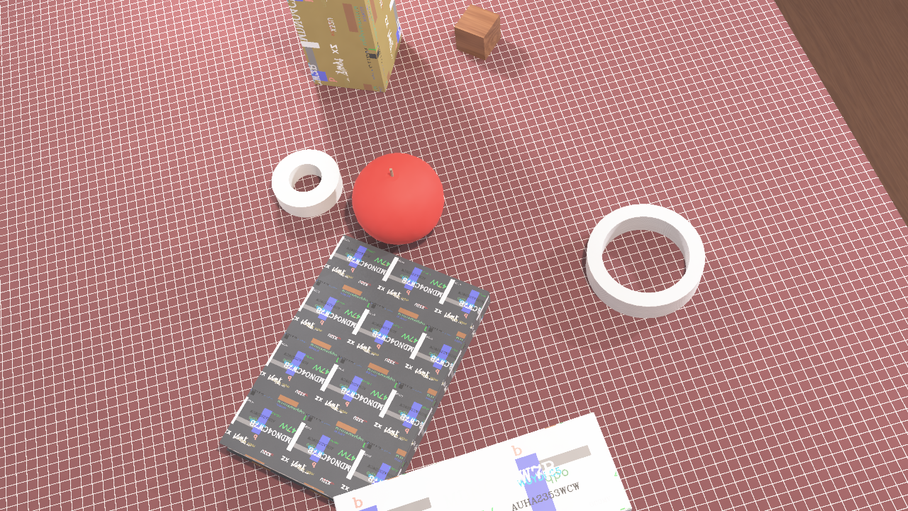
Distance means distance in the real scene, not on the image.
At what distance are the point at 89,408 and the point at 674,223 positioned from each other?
0.540 m

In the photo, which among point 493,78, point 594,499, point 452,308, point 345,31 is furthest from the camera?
point 493,78

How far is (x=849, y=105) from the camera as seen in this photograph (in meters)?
2.046

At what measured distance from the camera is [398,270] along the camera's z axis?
2.754 ft

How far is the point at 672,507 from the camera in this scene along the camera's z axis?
2.437ft

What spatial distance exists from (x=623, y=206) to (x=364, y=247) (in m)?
0.237

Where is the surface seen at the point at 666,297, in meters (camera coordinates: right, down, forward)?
(0.181, 0.036, 0.803)

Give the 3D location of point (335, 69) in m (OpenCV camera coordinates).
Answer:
(-0.118, -0.187, 0.945)

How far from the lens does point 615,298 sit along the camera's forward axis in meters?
0.808

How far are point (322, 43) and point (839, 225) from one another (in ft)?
1.677

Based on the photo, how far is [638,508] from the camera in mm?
744

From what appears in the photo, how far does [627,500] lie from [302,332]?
368 mm

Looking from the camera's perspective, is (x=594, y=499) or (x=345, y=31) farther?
(x=345, y=31)

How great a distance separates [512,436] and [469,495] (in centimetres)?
23.5

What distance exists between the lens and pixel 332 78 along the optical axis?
0.960 metres

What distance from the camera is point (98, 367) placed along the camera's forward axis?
841 mm

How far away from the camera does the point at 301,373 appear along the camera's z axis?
0.800 meters

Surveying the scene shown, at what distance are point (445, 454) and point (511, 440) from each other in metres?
0.225

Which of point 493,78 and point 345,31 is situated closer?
point 345,31

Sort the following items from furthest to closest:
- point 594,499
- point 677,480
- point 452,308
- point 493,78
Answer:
1. point 493,78
2. point 452,308
3. point 677,480
4. point 594,499

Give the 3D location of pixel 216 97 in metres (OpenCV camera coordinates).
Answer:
(-0.246, -0.164, 0.977)

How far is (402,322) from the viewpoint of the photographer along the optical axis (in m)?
0.815
